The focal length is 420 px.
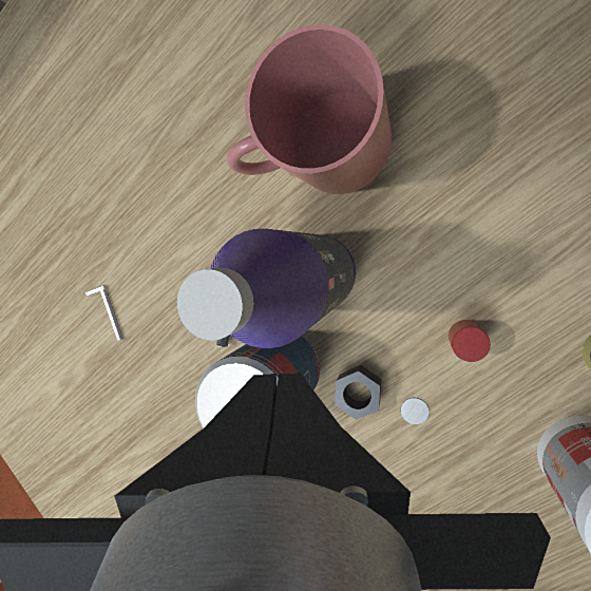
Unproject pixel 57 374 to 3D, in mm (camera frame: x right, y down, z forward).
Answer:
(-272, 90, 479)

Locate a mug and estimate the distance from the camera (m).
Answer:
(317, 111), 0.366 m

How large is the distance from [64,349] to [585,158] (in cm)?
53.1

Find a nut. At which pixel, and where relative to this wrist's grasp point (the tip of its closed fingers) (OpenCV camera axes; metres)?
[354,404], offset (0.058, 0.070, 0.248)

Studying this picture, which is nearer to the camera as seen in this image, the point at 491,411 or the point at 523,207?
the point at 523,207

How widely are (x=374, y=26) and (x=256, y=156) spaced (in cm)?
14.4

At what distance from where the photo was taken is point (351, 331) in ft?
1.260

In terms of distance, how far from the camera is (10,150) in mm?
461

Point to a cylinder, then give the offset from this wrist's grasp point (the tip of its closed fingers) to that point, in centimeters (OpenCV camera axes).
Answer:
[469, 341], offset (14.0, 0.7, 19.5)

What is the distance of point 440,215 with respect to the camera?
35.3cm

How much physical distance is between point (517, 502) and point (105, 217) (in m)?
0.476

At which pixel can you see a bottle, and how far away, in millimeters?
(271, 287), 202 millimeters

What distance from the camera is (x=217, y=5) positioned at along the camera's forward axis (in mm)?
382

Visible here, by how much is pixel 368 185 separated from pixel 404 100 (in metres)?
0.073

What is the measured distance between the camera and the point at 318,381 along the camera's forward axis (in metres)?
0.392

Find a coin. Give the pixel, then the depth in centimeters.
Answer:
(415,411), 37.5 centimeters

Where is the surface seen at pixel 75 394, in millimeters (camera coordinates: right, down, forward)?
(-249, 112, 476)

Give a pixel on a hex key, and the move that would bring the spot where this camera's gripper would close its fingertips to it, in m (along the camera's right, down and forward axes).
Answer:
(109, 308), offset (-0.192, -0.015, 0.312)

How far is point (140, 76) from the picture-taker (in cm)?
41.0

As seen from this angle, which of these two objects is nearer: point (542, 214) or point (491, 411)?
point (542, 214)

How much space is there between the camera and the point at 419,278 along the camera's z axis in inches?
14.29

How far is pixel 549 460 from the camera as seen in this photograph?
325mm

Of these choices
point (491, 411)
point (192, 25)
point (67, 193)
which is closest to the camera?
point (491, 411)
